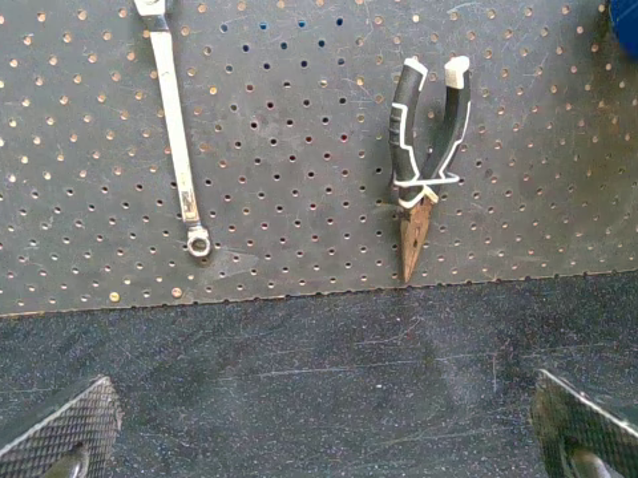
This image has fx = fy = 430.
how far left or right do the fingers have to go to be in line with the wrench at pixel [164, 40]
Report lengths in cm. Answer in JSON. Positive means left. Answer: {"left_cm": 11.4}
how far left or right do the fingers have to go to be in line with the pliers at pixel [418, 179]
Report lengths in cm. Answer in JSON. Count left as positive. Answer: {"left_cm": -6.0}
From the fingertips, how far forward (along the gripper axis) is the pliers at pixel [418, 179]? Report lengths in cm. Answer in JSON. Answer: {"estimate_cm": 22.8}
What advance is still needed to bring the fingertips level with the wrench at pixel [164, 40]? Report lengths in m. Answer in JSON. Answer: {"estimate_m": 0.238}
